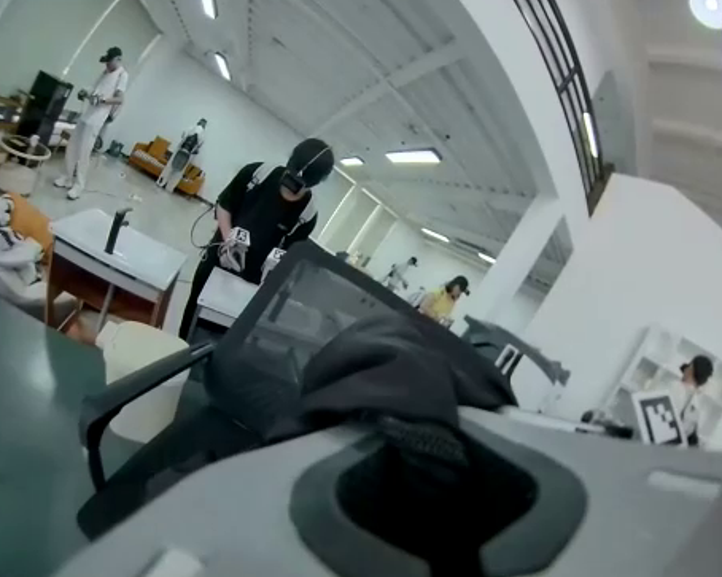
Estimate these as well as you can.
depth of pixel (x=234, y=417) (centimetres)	58.0
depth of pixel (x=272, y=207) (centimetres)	122.2
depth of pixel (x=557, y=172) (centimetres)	145.4
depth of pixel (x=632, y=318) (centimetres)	136.2
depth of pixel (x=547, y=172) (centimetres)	144.1
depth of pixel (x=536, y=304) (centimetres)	404.6
